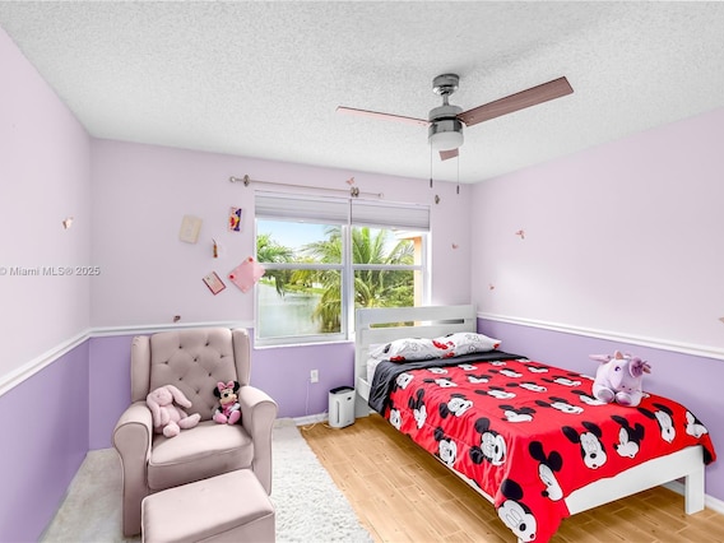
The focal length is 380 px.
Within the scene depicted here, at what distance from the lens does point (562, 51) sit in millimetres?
1886

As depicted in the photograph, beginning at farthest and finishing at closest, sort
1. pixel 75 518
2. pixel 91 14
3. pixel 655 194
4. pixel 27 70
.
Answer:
1. pixel 655 194
2. pixel 75 518
3. pixel 27 70
4. pixel 91 14

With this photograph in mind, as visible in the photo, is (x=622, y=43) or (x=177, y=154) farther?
(x=177, y=154)

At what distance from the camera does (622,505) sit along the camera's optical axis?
101 inches

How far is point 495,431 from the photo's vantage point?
7.02ft

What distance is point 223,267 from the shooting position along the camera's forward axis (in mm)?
3383

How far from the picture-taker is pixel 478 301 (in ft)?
14.7

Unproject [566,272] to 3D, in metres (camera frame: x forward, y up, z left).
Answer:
(3.52, -0.01, -1.81)

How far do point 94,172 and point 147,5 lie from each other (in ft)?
6.36

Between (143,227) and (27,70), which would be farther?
(143,227)

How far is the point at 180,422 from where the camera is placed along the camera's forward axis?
2.44m

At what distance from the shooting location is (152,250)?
312cm

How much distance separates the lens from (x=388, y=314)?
3.92m

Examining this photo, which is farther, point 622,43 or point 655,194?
point 655,194

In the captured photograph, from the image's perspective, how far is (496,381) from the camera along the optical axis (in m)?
3.01

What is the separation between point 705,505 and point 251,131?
3973 millimetres

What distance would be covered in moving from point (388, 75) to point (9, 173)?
1876 mm

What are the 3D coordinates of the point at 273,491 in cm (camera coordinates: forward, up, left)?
(249, -144, 58)

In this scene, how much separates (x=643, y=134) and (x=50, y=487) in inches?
178

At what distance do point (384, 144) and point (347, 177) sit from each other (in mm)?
828

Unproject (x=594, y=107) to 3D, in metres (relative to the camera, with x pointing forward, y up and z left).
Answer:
(2.52, 1.04, -1.47)

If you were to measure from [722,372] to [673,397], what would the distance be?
34cm

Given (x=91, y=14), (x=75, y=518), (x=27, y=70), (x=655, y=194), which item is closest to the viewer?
(x=91, y=14)
